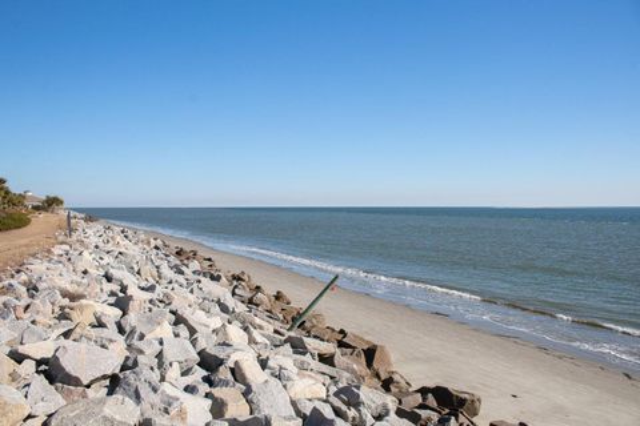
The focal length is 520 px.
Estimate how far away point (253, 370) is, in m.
5.270
